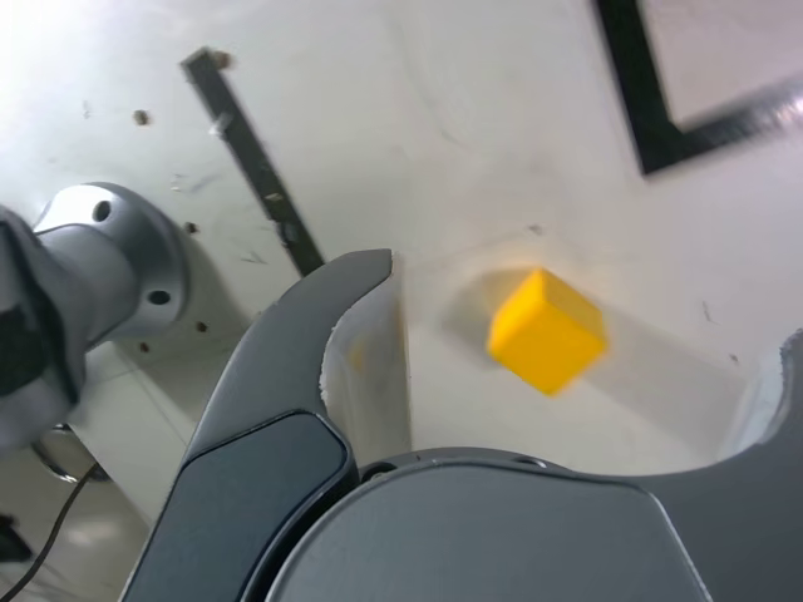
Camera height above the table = 25 cm
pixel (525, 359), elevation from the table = 4 cm
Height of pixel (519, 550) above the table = 21 cm
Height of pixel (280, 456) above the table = 20 cm
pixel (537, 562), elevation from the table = 21 cm
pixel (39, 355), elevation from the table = 10 cm
